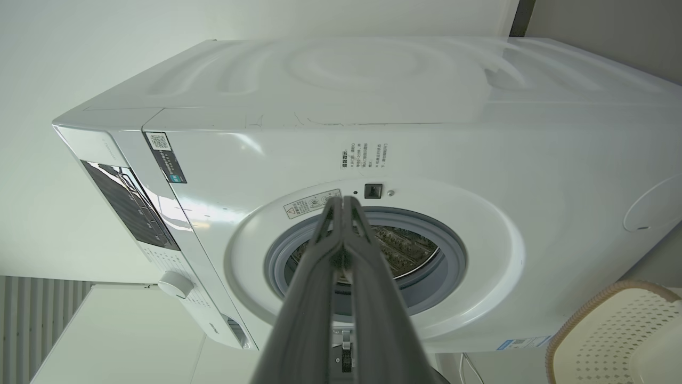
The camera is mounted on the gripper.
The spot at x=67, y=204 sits 110.0 centimetres from the camera.
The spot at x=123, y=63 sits 78.0 centimetres from the camera.
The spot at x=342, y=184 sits 33.0 centimetres from the camera.
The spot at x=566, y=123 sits 26.6 centimetres from the camera.
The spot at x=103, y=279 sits 146.2 centimetres from the camera.
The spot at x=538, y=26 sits 69.5 centimetres from the camera.
